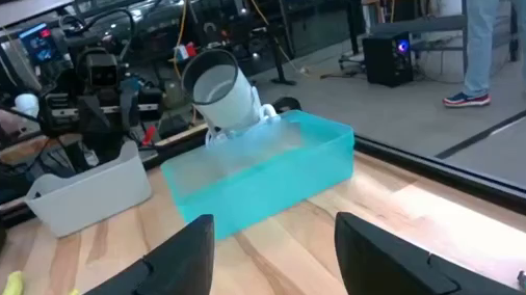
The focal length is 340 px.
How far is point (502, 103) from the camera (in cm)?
239.6
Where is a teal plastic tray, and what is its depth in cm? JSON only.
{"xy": [210, 175], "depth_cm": 58.4}
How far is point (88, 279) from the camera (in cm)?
43.8
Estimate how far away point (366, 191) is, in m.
0.433
